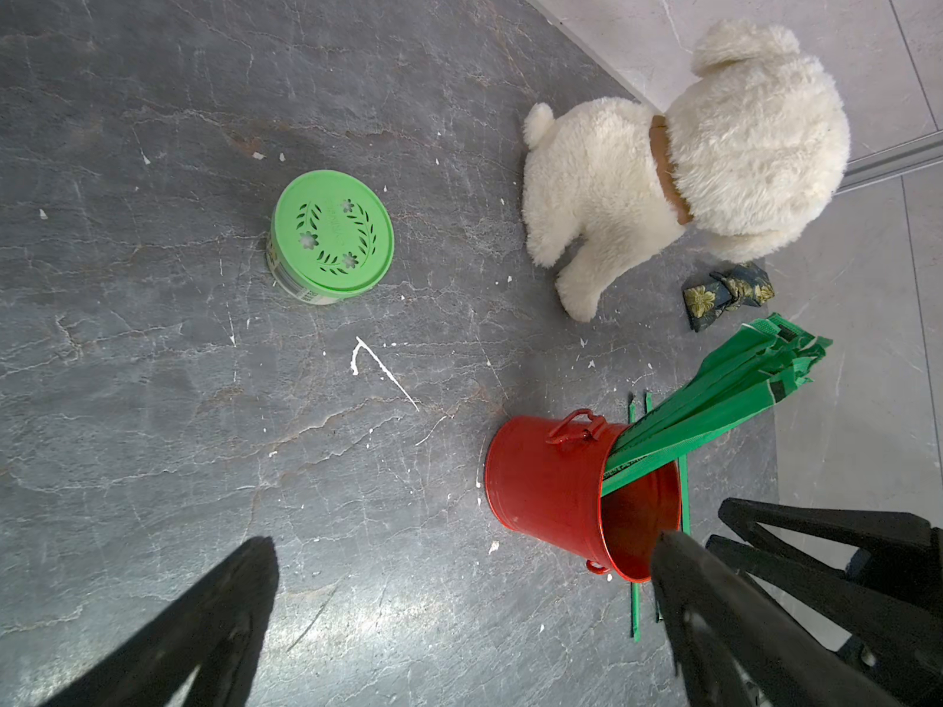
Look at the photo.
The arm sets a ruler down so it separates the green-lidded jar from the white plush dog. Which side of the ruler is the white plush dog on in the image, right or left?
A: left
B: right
B
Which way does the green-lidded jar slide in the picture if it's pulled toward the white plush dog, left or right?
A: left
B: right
B
